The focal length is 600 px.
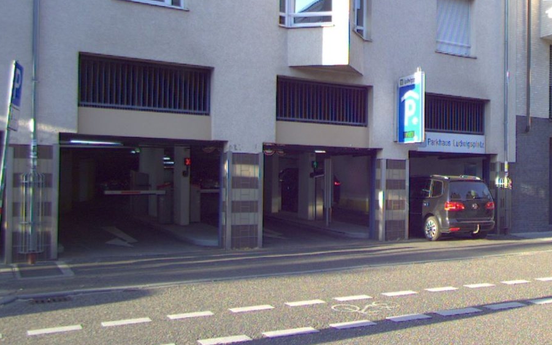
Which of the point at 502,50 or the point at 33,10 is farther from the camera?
the point at 502,50

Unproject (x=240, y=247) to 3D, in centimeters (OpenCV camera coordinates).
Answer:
(-70, 151, 1312)

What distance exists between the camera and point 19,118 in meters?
12.0

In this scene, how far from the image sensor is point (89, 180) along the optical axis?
39644mm

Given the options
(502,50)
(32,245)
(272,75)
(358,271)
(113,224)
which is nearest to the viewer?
(358,271)

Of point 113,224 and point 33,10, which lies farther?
point 113,224

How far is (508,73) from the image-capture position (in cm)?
1691

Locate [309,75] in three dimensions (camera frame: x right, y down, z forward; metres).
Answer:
(0.83, -2.20, 14.48)

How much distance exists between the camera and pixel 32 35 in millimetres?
12000

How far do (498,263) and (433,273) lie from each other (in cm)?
174

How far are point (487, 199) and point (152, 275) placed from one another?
29.2 ft

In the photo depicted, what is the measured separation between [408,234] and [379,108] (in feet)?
10.5

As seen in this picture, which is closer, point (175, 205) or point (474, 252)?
point (474, 252)

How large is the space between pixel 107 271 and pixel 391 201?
24.0 ft

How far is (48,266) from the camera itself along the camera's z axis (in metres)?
11.1

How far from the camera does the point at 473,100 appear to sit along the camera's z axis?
17.5 m

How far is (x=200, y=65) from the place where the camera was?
13483 mm

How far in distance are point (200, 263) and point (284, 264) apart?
4.87 feet

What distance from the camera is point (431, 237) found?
14701 mm

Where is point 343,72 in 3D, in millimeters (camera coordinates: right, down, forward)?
(1664, -2339, 14651)

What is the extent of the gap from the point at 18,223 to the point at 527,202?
13142 mm

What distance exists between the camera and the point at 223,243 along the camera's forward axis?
1344 cm

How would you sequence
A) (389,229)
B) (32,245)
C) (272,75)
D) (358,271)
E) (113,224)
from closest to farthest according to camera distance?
(358,271)
(32,245)
(272,75)
(389,229)
(113,224)
